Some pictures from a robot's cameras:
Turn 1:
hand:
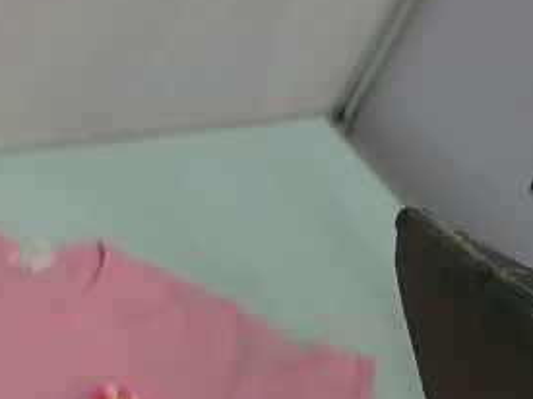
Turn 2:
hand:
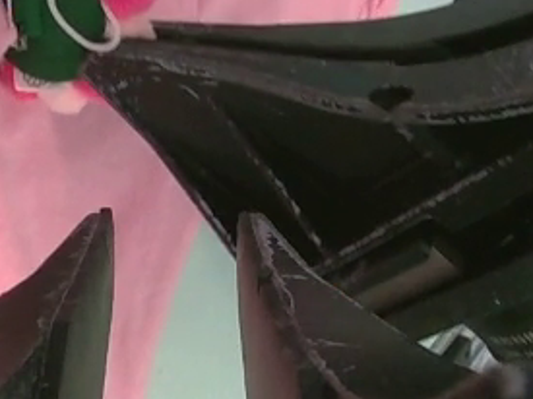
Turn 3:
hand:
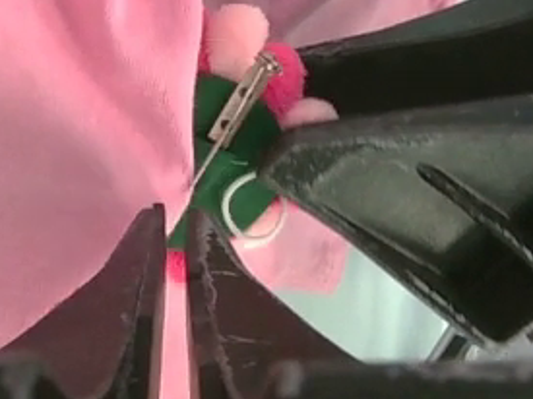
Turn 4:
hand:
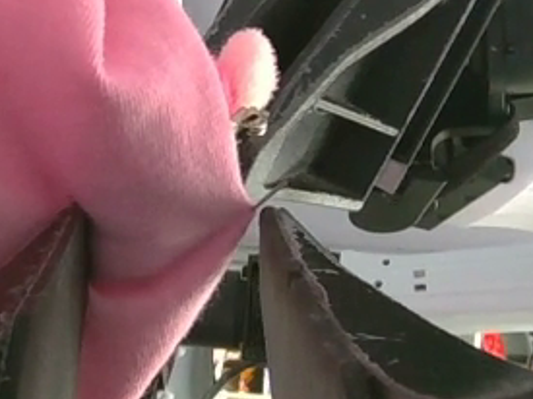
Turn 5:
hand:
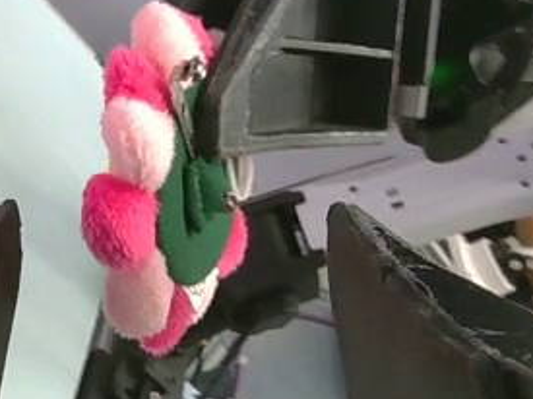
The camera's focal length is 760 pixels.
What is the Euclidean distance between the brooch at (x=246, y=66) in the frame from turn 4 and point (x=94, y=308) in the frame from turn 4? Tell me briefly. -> The distance is about 5.4cm.
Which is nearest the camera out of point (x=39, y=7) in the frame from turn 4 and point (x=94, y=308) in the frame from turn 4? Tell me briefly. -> Point (x=39, y=7) in the frame from turn 4 is nearer.
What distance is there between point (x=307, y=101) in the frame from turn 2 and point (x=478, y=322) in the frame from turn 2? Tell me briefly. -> 7.0cm or so.
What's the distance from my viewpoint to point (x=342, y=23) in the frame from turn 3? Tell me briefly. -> Close to 24.7cm.
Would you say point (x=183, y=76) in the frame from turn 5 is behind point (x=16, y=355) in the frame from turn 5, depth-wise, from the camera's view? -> no
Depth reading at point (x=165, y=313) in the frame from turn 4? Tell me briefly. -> The depth is 14.2cm.
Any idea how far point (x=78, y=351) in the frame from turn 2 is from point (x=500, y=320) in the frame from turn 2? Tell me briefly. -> I get 13.4cm.
